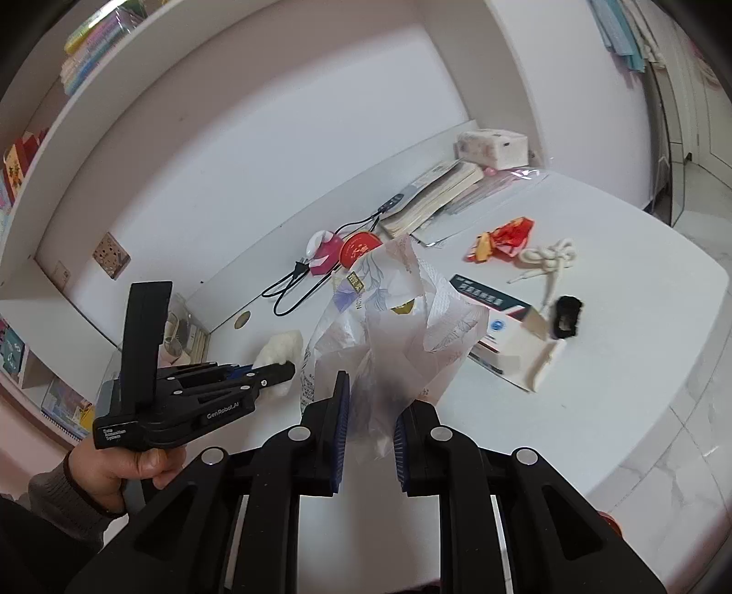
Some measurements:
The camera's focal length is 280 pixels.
Prompt: Where in the image do you see any flimsy plastic bag, and how far from the camera (in inches)?
Response: column 389, row 320, 4.5 inches

Prompt: In this picture, how far from the camera is the white wall @ column 274, row 151 (inches)?
Response: Its depth is about 18.0 inches.

Prompt: Camera distance of the spot at column 520, row 138 (inches)?
Response: Depth: 15.4 inches.

Prompt: From the camera, how far is the spot at column 331, row 436 (inches)?
Response: The spot at column 331, row 436 sits about 3.2 inches away.

